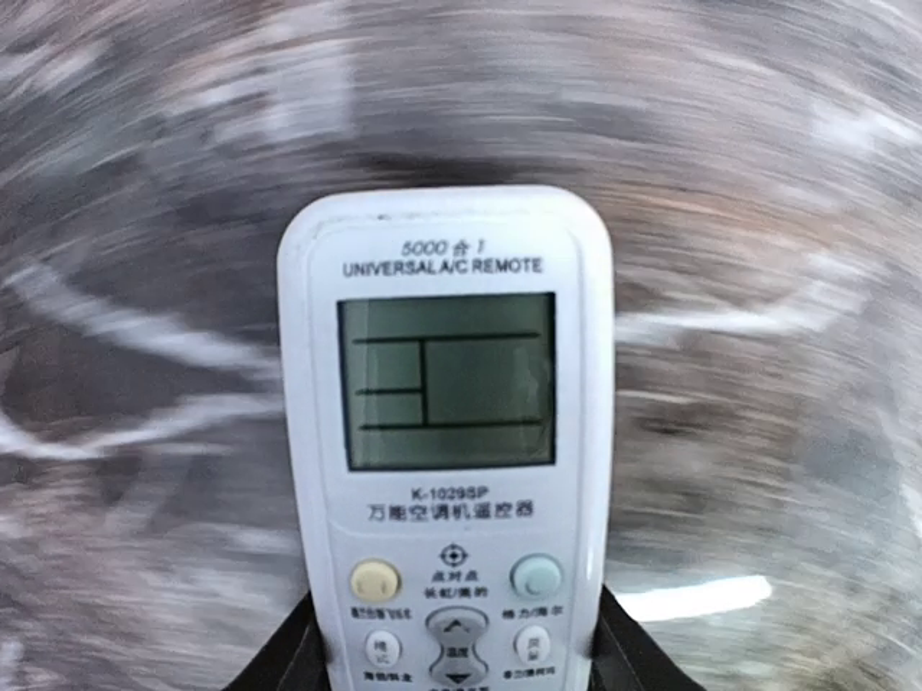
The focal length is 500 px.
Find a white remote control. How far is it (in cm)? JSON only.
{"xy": [445, 434], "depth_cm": 6.8}
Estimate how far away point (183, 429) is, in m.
0.10
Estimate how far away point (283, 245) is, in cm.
6.8
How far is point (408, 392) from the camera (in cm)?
6.8
